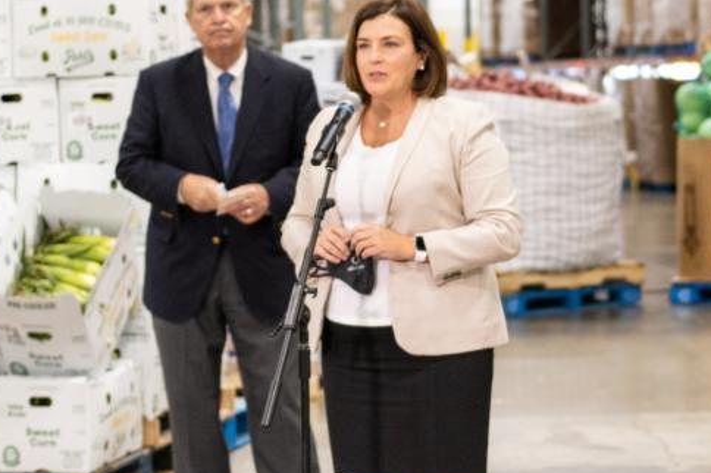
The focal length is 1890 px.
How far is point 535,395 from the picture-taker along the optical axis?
8758 millimetres

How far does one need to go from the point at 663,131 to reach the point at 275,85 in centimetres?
1749

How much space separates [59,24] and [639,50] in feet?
47.8

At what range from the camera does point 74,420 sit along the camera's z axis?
640 cm

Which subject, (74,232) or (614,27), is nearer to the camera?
(74,232)

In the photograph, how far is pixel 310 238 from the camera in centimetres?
380

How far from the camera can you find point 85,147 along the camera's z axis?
719cm

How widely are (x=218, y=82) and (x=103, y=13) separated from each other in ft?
5.59

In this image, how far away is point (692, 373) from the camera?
9.27 meters

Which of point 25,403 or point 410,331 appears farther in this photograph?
point 25,403

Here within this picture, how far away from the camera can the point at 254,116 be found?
5.53 m

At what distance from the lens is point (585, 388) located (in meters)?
8.93

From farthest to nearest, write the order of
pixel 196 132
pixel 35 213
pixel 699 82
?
1. pixel 699 82
2. pixel 35 213
3. pixel 196 132

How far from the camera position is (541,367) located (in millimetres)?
9609

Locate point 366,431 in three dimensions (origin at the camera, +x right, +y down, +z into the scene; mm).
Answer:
(24, 409, 4017)

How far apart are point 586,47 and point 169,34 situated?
19648mm

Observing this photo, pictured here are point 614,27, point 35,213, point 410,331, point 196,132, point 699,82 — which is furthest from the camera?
point 614,27

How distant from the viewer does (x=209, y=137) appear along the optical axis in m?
5.55

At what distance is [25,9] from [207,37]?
1.99 m

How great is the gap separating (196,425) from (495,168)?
1862 mm

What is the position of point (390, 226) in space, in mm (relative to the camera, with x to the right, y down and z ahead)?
(73, -20, 4013)

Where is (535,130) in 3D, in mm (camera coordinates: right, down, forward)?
(1101, -652, 11558)
